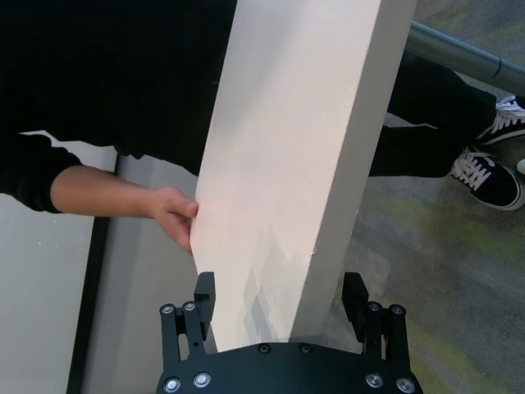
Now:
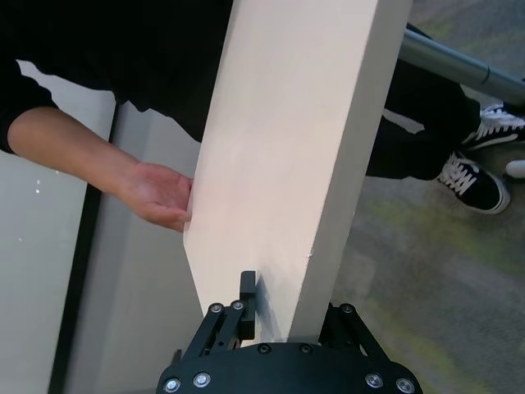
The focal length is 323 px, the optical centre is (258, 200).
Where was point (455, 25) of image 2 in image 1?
[468, 15]
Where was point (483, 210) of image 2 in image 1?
[500, 206]
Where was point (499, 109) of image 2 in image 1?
[515, 101]
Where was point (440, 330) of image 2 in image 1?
[459, 332]
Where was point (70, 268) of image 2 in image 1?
[85, 272]
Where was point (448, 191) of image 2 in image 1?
[463, 187]
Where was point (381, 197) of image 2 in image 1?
[394, 195]
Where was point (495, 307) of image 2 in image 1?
[517, 308]
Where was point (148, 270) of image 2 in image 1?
[161, 273]
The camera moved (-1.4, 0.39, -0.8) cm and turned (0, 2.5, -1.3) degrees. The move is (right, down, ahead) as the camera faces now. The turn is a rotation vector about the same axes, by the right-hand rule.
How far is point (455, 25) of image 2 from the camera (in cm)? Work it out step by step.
Same point in image 1: (468, 15)
Lens distortion: small
With the camera's turn undone = (468, 15) rotated by (0, -2.5, 1.3) degrees = (452, 25)
Disparity in x = 452 - 455 = -3 px, too small to triangulate
Estimated depth ≈ 105.9 cm
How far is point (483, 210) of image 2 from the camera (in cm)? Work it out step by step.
Same point in image 1: (500, 206)
Lens distortion: small
With the camera's turn undone = (500, 206) rotated by (0, -2.5, 1.3) degrees = (478, 211)
Disparity in x = 478 - 483 = -5 px, too small to triangulate
Estimated depth ≈ 82.2 cm
